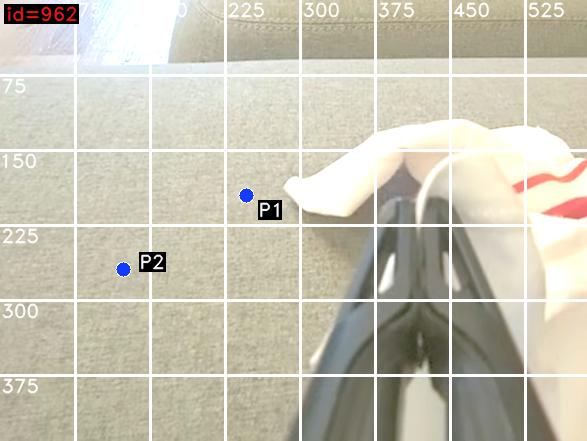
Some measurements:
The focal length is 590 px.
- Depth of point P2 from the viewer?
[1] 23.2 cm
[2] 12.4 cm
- 1
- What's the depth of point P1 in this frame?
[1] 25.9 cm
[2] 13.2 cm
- 1
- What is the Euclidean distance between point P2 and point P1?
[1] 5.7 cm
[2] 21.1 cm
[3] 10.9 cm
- 1
